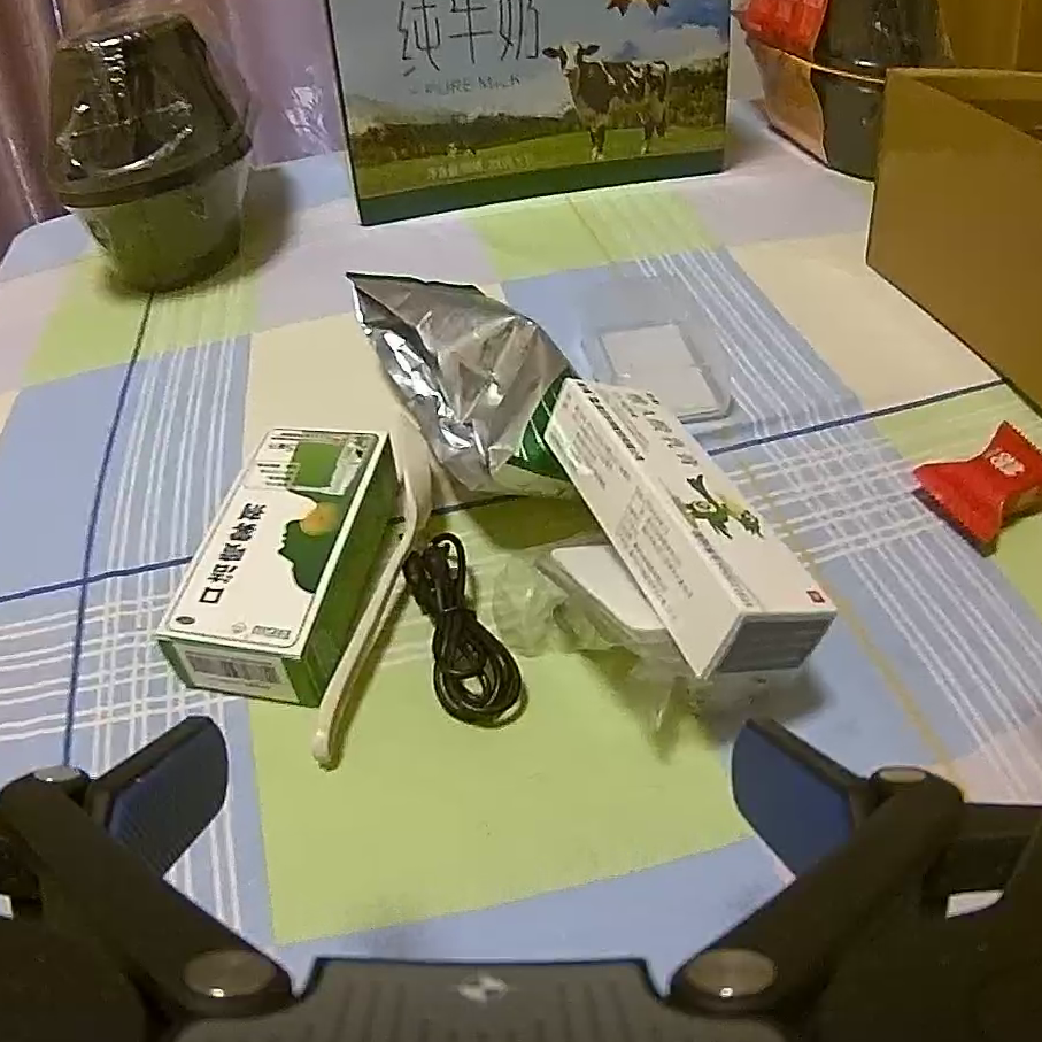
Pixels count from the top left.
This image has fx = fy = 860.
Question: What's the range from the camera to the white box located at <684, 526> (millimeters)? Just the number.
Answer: 243

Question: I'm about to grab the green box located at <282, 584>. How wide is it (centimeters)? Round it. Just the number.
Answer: 7

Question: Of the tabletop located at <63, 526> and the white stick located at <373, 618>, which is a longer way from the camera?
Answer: tabletop

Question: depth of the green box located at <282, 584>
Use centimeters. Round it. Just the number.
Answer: 29

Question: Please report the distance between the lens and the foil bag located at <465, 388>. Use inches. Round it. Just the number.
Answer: 14

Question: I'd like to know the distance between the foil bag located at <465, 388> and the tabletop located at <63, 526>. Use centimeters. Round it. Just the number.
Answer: 19

